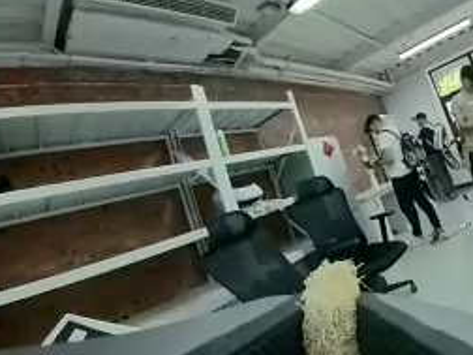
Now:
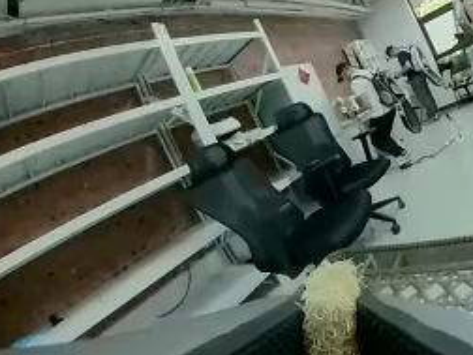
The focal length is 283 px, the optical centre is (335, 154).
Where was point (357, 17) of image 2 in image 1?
[382, 92]
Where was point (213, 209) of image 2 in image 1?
[224, 277]
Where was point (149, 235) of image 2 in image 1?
[155, 288]
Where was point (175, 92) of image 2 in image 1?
[204, 153]
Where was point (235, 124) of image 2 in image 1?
[257, 192]
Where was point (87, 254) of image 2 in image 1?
[91, 296]
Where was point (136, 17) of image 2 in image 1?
[176, 73]
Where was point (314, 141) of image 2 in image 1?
[331, 216]
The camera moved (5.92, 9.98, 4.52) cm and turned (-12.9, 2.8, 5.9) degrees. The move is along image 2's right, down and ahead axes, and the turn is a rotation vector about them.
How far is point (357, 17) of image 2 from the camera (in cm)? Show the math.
Same point in image 1: (382, 92)
Lens distortion: too large to triangulate
Depth: about 525.3 cm
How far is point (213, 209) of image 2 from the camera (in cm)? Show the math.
Same point in image 1: (224, 277)
Lens distortion: too large to triangulate
Depth: about 133.6 cm
